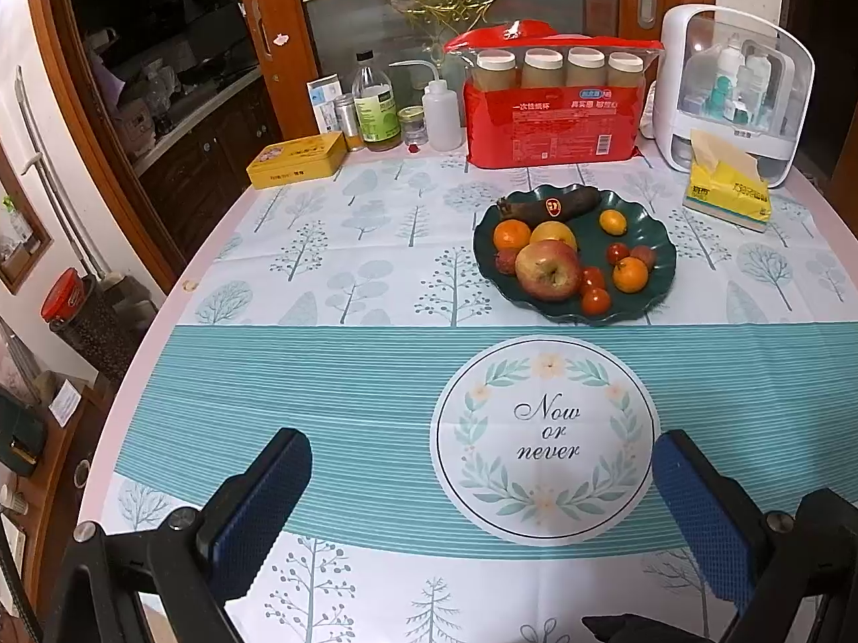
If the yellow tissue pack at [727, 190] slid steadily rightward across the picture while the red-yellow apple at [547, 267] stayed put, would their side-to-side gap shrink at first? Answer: No.
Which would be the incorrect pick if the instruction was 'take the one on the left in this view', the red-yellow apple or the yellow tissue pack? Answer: The yellow tissue pack.
